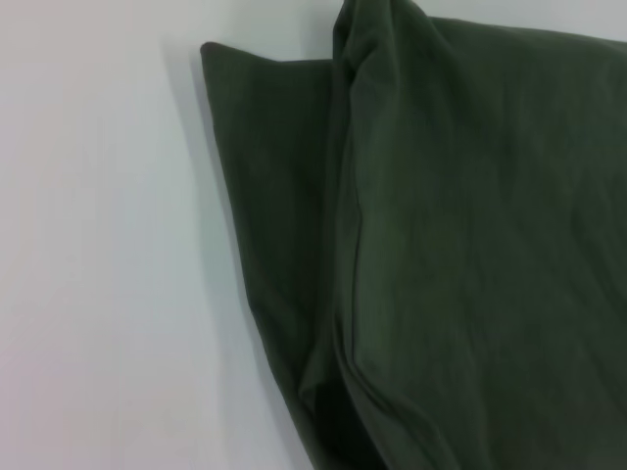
<question>Report the depth value at the shirt at pixel (470, 246).
A) 24 centimeters
B) 50 centimeters</question>
<answer>A)</answer>
<question>What's the distance from my viewpoint to the surface at (586, 423)?
A) 23 centimeters
B) 184 centimeters
C) 46 centimeters
D) 92 centimeters</question>
<answer>A)</answer>
<question>What depth does the camera see the surface at (340, 306) at?
A) 21 centimeters
B) 36 centimeters</question>
<answer>A)</answer>
